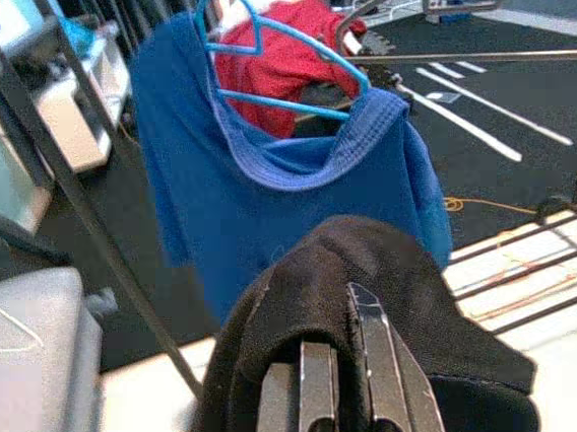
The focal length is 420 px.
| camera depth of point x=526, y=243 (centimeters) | 108.5 |
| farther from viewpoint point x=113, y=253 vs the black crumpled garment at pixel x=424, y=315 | point x=113, y=253 |
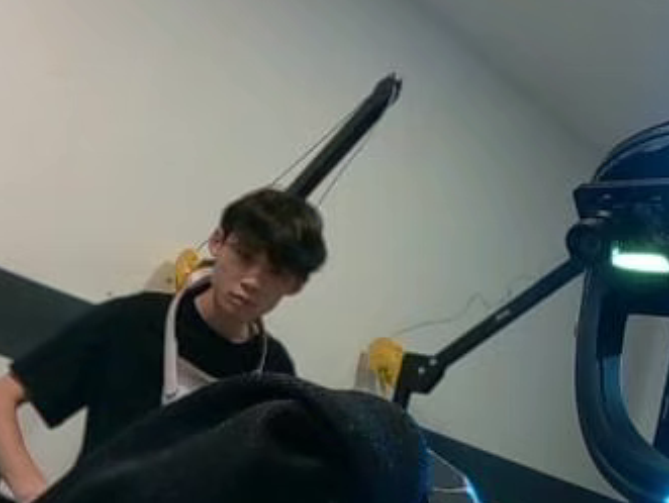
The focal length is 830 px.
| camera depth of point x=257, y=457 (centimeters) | 9.9 |
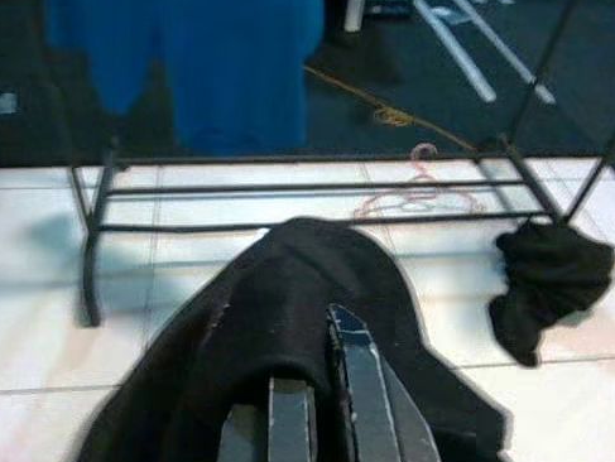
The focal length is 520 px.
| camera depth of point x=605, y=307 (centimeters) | 109.5 |
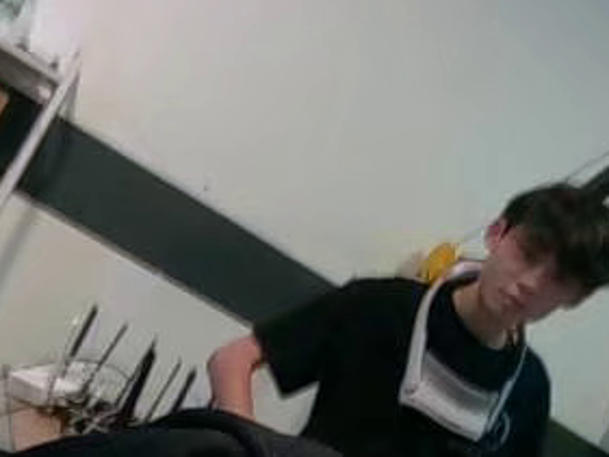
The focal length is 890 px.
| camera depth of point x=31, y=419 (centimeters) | 139.9 |
